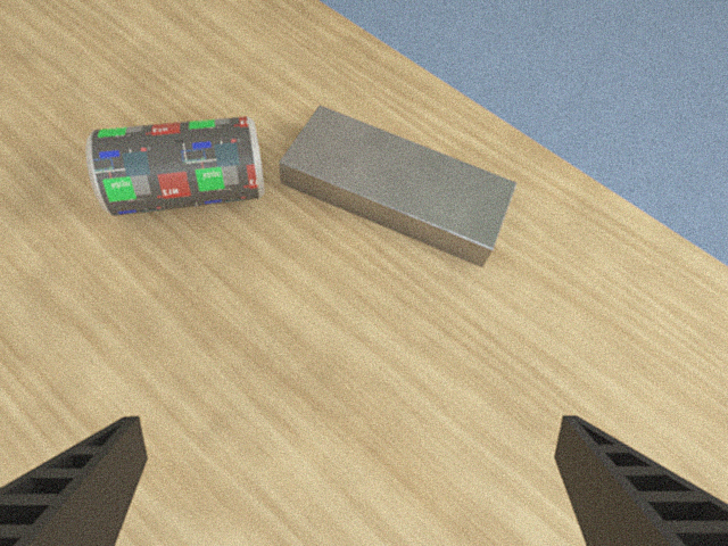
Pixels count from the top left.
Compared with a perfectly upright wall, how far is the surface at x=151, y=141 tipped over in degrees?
84 degrees.
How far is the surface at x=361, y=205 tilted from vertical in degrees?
0 degrees.
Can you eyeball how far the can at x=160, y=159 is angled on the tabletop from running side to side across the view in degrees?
13 degrees.
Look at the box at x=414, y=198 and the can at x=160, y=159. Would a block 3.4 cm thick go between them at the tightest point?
No.
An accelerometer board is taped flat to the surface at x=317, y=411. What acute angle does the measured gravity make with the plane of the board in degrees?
90 degrees.
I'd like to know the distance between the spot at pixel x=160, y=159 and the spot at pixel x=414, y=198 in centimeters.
19.7 cm.
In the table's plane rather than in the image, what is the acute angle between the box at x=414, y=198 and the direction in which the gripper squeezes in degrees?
24 degrees.
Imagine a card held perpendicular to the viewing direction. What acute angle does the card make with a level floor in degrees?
30 degrees.
